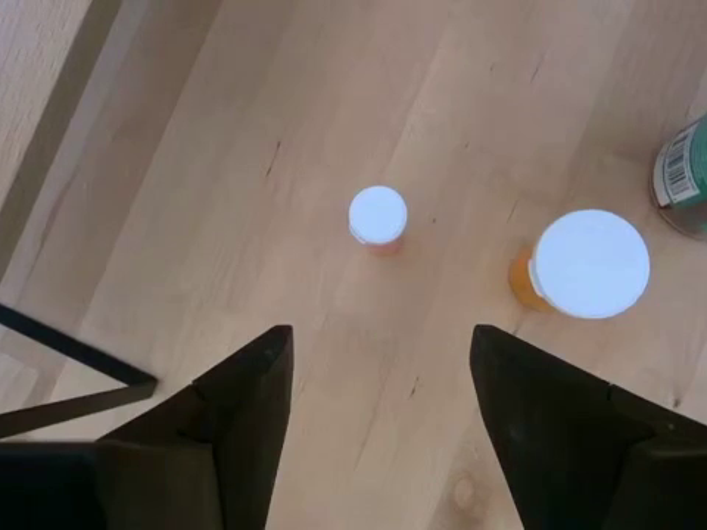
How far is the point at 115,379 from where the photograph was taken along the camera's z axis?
0.913ft

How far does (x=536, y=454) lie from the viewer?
0.234 feet

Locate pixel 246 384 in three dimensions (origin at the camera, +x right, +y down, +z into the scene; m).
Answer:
(-0.017, 0.019, 0.075)

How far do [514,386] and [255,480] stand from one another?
4.5 centimetres

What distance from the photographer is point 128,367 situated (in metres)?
0.28

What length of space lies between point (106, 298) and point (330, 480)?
17.3cm

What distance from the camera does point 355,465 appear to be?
265mm

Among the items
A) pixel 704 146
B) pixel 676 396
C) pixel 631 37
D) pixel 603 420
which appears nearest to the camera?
pixel 603 420

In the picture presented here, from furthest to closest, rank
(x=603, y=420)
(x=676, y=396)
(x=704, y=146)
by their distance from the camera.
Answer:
1. (x=676, y=396)
2. (x=704, y=146)
3. (x=603, y=420)

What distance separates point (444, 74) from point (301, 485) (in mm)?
254

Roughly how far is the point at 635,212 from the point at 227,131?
0.24 m

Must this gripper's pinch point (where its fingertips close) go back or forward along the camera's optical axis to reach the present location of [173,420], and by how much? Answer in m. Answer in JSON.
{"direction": "back", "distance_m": 0.046}

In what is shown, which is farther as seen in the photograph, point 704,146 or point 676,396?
point 676,396

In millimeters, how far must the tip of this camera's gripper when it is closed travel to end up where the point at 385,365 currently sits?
165

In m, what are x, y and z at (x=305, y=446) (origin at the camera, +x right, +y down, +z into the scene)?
(-0.027, 0.103, 0.268)

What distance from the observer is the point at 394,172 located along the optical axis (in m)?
0.28

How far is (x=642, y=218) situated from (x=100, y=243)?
1.051 feet

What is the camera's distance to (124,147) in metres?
0.30

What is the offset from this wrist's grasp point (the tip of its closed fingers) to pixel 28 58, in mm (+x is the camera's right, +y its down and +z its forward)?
(-107, -85, 34)

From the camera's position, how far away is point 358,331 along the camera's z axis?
274 millimetres

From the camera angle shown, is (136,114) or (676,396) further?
(136,114)

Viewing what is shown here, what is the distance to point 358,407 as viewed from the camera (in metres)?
0.27

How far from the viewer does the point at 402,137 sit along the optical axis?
28.7cm

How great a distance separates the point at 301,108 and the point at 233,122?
4.3 cm

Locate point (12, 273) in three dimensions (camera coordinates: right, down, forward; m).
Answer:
(-0.217, 0.005, 0.292)

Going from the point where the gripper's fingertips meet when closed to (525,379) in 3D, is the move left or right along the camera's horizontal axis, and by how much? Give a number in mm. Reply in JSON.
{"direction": "right", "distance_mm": 22}

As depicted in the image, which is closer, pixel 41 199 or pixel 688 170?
pixel 688 170
